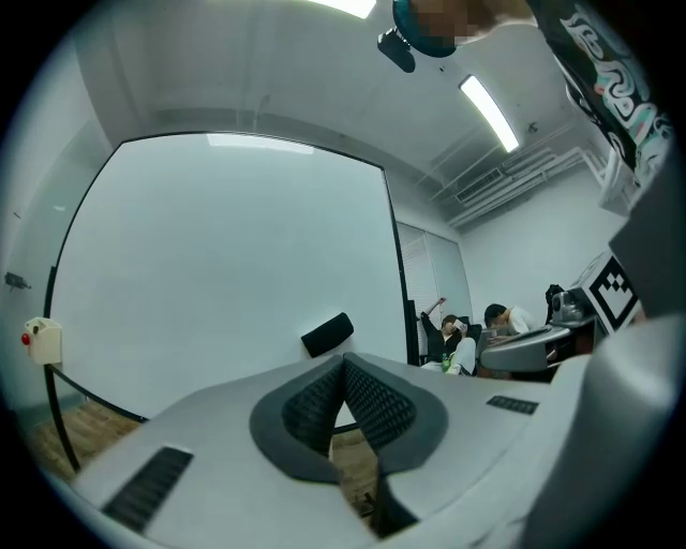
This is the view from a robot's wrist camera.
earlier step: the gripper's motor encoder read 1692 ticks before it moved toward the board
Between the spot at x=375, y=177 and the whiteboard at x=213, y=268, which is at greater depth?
spot at x=375, y=177
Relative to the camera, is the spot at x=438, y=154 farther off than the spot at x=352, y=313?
yes
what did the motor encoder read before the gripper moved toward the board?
it read 1692 ticks.
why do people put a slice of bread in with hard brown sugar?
to soften it with moisture
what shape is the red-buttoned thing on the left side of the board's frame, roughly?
boxy, like a small block
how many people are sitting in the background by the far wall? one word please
two
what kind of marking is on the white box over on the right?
it has a black and white square marker pattern, like a fiducial tag.
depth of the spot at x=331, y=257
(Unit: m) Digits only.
0.401
